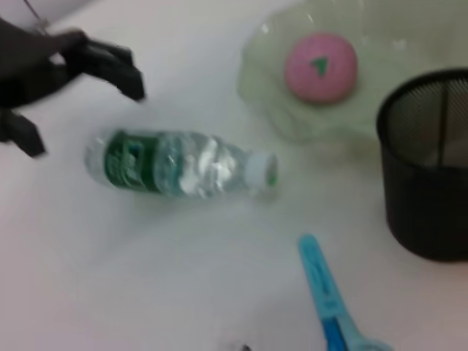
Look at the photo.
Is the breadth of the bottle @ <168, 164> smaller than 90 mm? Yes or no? yes
